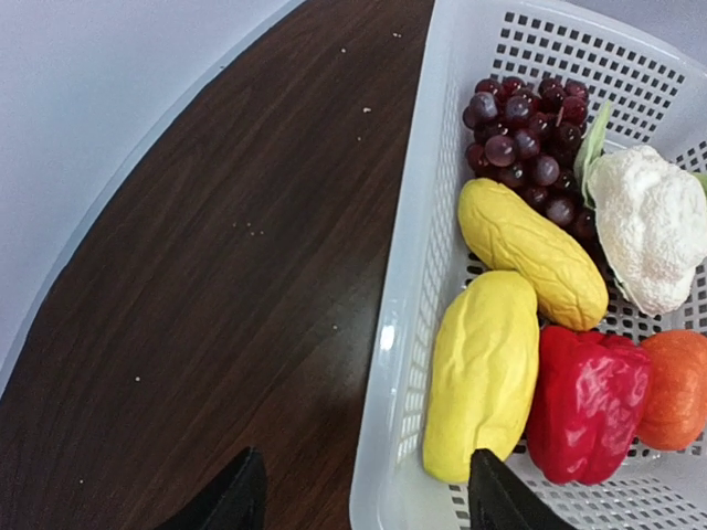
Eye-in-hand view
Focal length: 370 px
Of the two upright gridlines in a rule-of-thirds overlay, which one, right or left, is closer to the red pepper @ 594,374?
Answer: Right
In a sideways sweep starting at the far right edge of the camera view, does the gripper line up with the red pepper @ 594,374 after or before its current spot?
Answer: Before
